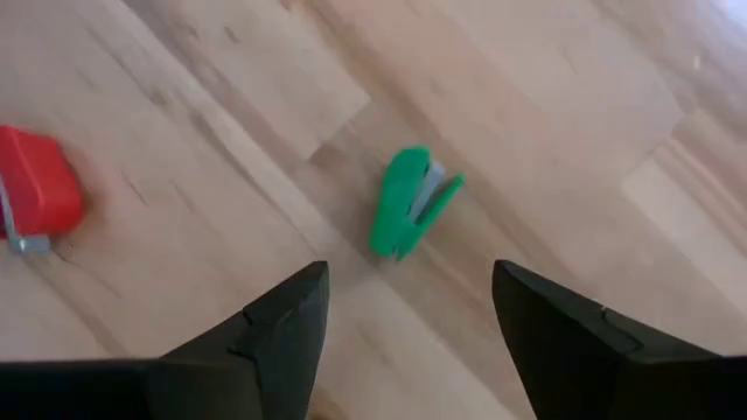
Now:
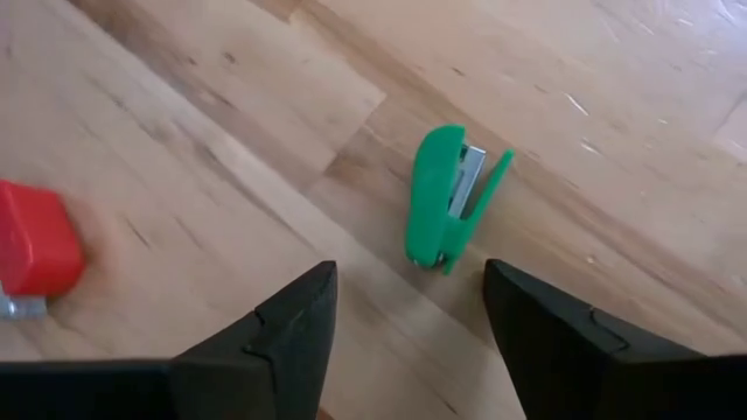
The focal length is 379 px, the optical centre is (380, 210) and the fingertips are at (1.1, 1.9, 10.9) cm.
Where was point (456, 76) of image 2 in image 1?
[435, 93]
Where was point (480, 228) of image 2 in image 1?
[429, 228]
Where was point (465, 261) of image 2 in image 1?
[414, 253]
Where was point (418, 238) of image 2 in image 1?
[381, 235]
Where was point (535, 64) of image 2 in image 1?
[501, 97]
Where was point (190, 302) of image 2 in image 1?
[183, 258]
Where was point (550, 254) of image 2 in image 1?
[479, 255]
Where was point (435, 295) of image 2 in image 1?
[387, 274]
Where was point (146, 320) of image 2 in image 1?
[141, 264]
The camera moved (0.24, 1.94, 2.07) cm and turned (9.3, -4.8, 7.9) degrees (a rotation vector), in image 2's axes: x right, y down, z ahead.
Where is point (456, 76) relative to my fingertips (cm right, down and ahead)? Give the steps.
Same point in image 1: (435, 93)
Lens distortion: small
Without the rotation = (435, 93) rotated by (-9.3, 4.8, -7.9) degrees = (453, 148)
Disparity in y = 148 - 76 = 72 px
Pixels from centre = 148 - 210 = -62 px
Depth = (focal length · move down - pixels from centre · move ahead) / disparity = (379 · 1.94 - (-62) · 2.07) / 72 = (735.26 - (-128.34)) / 72 = 863.6 / 72 = 12.0 cm
Right of the camera = (x - centre x) · depth / focal length = (456 - 380) · 12.0 / 379 = 2.4 cm
Down from the camera = (y - centre y) · depth / focal length = (76 - 210) · 12.0 / 379 = -4.2 cm
From the fingertips = (right, down, depth) - fingertips = (2.4, -4.2, 12.0) - (1.1, 1.9, 10.9) = (1.3, -6.1, 1.1) cm
Is that point where the fingertips would close? no
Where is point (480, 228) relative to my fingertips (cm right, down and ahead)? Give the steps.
Same point in image 1: (429, 228)
Lens distortion: small
Without the rotation = (429, 228) rotated by (-9.3, 4.8, -7.9) degrees = (469, 282)
Disparity in y = 282 - 228 = 54 px
Pixels from centre = 282 - 210 = 72 px
Depth = (focal length · move down - pixels from centre · move ahead) / disparity = (379 · 1.94 - 72 · 2.07) / 54 = (735.26 - 149.04) / 54 = 586.22 / 54 = 10.9 cm
Right of the camera = (x - centre x) · depth / focal length = (480 - 380) · 10.9 / 379 = 2.9 cm
Down from the camera = (y - centre y) · depth / focal length = (228 - 210) · 10.9 / 379 = 0.5 cm
From the fingertips = (right, down, depth) - fingertips = (2.9, 0.5, 10.9) - (1.1, 1.9, 10.9) = (1.8, -1.4, 0.0) cm
Is that point where the fingertips would close? maybe
